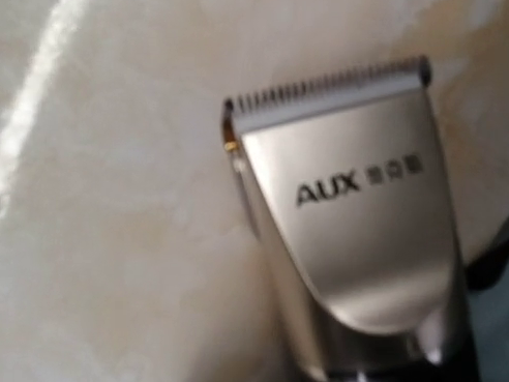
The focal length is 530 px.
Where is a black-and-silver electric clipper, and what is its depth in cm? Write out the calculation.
Location: (336, 155)
Edge pixels: (266, 255), (453, 224)
Apparent size = sqrt((453 - 266)^2 + (255 - 224)^2) = 190 px
True size ≈ 3.7 cm
Depth = focal length * true size / apparent size = 530 * 3.7 / 190 = 10.3 cm
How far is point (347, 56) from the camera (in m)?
0.128
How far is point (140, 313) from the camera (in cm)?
12.0
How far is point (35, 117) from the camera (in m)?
0.113
